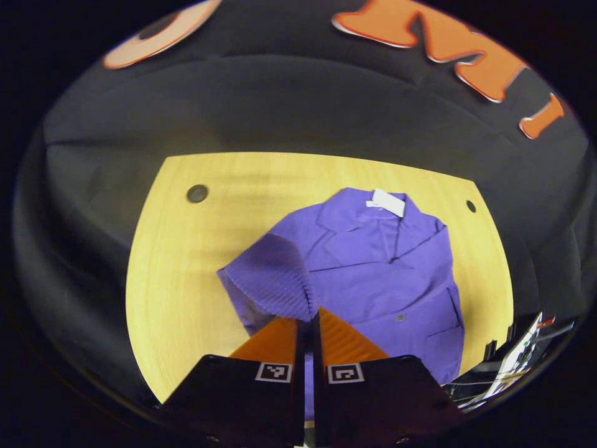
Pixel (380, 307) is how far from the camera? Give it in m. Close to 0.332 m.
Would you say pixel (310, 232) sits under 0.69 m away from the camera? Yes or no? Yes.
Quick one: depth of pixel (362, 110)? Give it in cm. It's 34.4 cm away.
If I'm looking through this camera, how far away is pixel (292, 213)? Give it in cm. It's 43.0 cm away.
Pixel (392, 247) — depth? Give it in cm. Pixel (392, 247) sits about 41.1 cm away.
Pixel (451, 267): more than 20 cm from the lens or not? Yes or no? Yes.
